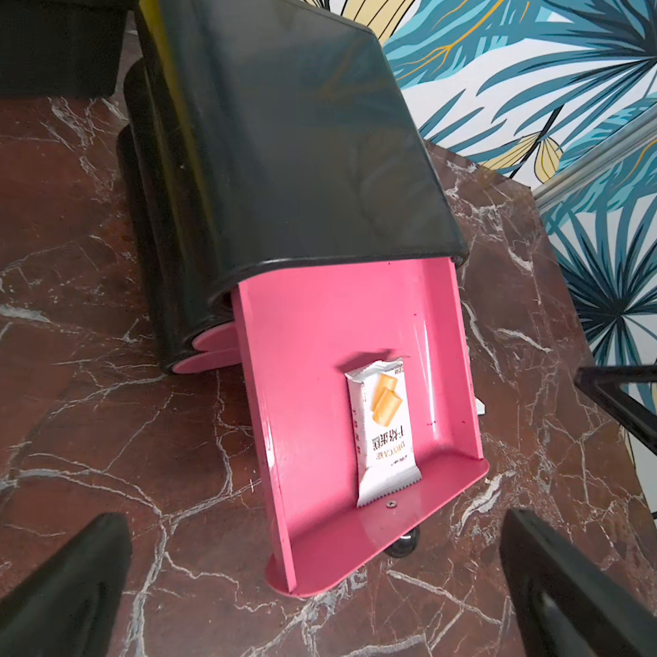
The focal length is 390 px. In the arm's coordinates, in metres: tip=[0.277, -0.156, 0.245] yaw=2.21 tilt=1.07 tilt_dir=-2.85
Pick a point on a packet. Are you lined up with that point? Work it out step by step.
Packet: pixel (379, 397)
Where the gripper would land if lowered straight down: (133, 531)
Error right in the picture ≈ 0.115 m
Error up in the picture ≈ 0.073 m
Picture right, in the arm's axes = (cos(yaw), sin(yaw)) = (cos(2.21), sin(2.21)) = (-0.597, 0.803)
Picture up, in the arm's axes = (-sin(yaw), cos(yaw)) = (-0.803, -0.597)
Move = error right × picture right + error up × picture up = 0.115 × (-0.597, 0.803) + 0.073 × (-0.803, -0.597) = (-0.127, 0.049) m
Target = tip + move = (0.277, -0.156) + (-0.127, 0.049) = (0.150, -0.107) m
Length of the move = √((-0.127)² + 0.049²) = 0.136 m
Lined up (within 0.02 m)? 0.136 ≥ 0.02, so no
